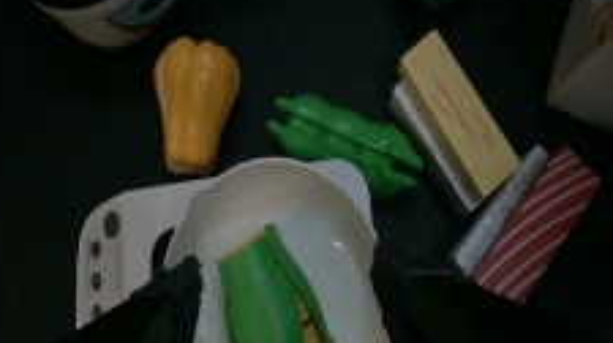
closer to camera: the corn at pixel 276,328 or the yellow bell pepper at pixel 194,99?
the corn
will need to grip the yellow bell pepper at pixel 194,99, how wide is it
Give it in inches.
about 2 inches
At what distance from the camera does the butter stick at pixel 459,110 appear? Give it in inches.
about 9 inches
